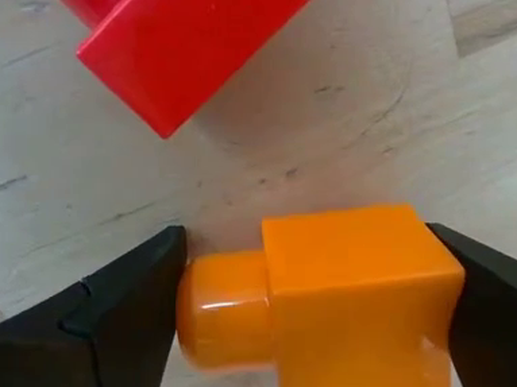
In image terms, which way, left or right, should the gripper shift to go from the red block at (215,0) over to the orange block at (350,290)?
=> Right.
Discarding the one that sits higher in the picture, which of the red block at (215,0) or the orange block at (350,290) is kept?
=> The orange block.
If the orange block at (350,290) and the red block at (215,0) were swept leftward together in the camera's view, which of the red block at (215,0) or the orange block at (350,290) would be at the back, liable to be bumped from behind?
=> The orange block.
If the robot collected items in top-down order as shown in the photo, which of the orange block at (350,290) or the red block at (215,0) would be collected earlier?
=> The red block.
